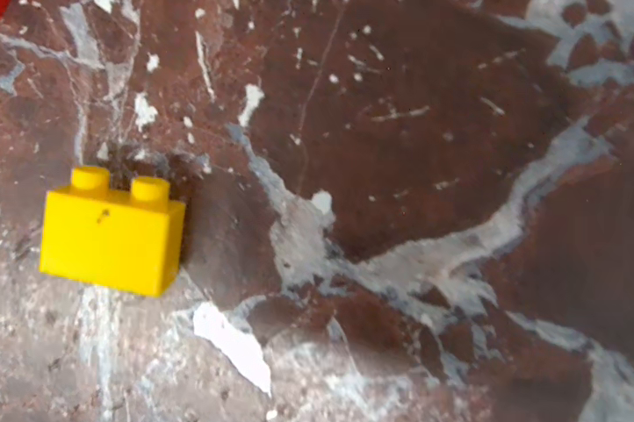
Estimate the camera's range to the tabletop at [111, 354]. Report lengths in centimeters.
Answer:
16.1 cm
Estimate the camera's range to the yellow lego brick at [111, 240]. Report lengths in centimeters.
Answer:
14.2 cm
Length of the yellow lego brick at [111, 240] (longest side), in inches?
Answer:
1.3 in
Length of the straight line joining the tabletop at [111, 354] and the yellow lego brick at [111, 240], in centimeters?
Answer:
3.8 cm
